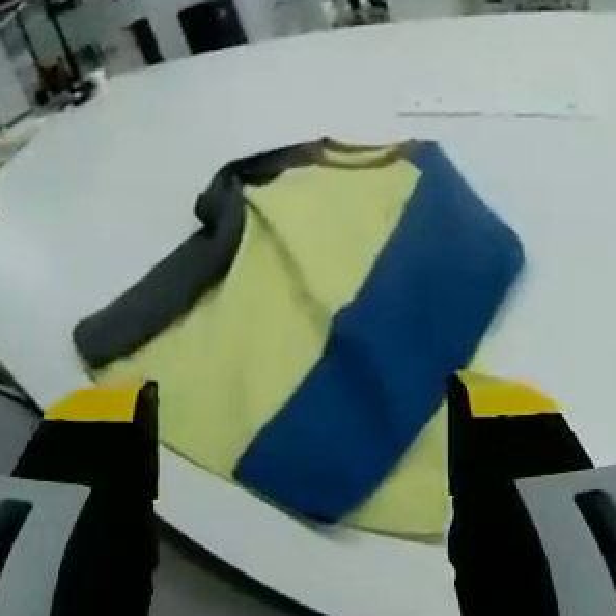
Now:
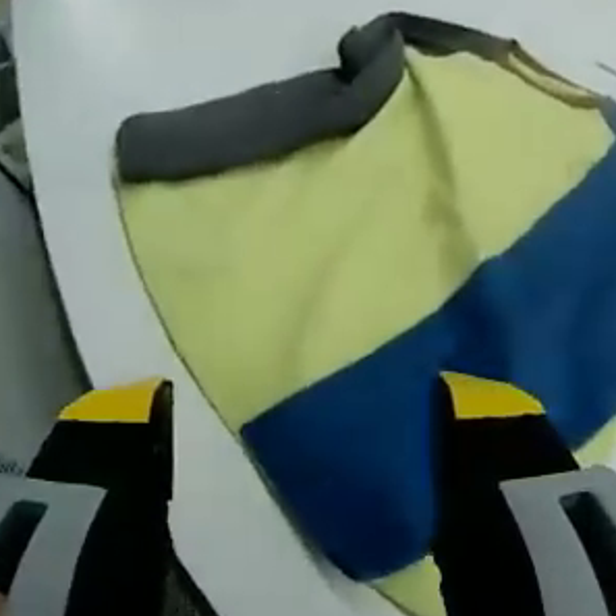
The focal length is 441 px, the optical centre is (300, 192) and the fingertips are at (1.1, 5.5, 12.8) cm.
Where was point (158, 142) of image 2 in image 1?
[105, 332]
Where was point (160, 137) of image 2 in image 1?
[105, 329]
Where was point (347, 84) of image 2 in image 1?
[211, 237]
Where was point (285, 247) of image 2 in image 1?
[213, 362]
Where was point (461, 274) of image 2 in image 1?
[326, 327]
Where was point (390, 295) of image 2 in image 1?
[291, 358]
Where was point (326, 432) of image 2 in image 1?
[280, 450]
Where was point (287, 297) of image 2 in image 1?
[226, 390]
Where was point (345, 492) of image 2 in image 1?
[305, 477]
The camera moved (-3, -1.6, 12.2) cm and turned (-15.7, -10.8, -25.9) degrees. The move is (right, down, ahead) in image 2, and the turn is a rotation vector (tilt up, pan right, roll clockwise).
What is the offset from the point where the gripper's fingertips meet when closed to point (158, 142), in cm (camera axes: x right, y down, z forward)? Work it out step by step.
In image 1: (105, 332)
Lens distortion: too large to triangulate
Estimated depth ≈ 30.4 cm
Right of the camera ≈ -10.2 cm
Down from the camera ≈ -3.7 cm
Offset = (right, down, depth) - fingertips = (-10.2, -3.7, 30.4) - (1.1, 5.5, 12.8) = (-11.3, -9.2, 17.6) cm
If I closed now, would that point be between the fingertips? no
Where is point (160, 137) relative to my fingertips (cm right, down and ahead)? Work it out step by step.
In image 1: (105, 329)
Lens distortion: too large to triangulate
Estimated depth ≈ 30.8 cm
Right of the camera ≈ -10.2 cm
Down from the camera ≈ -4.0 cm
Offset = (right, down, depth) - fingertips = (-10.2, -4.0, 30.8) - (1.1, 5.5, 12.8) = (-11.3, -9.5, 18.0) cm
If I closed now, would that point be between the fingertips? no
